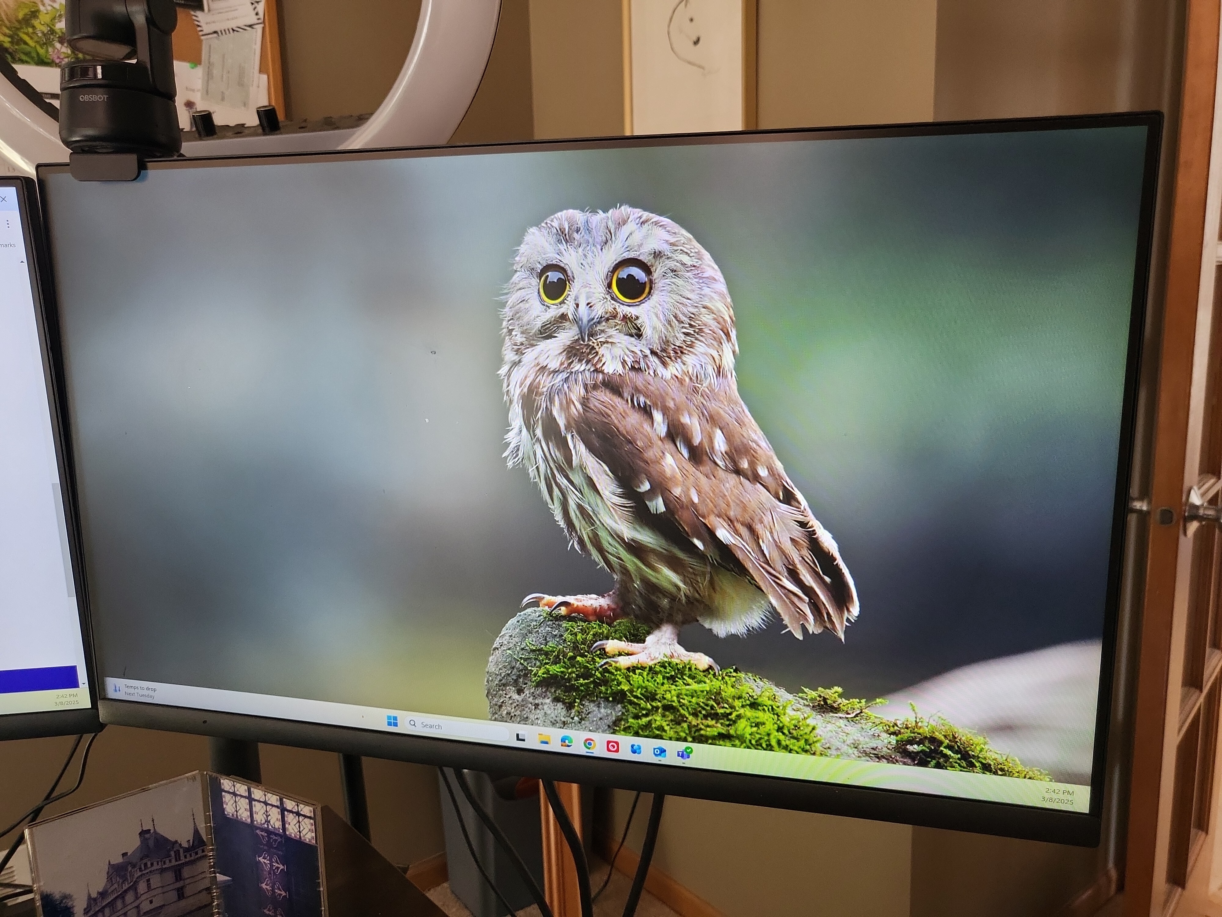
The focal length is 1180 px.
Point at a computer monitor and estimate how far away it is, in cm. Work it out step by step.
Pixel: (622, 458)
Opposite edges: (75, 432), (1127, 475)
Size in the image = sqrt((1127 - 75)^2 + (475 - 432)^2) = 1053 px
Actual size ≈ 59.0 cm
Distance from the camera = focal length * actual size / size in the image = 1180 * 59.0 / 1053 = 66.1 cm
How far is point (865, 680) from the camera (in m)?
0.646
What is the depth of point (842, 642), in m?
0.647
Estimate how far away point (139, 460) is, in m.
0.744
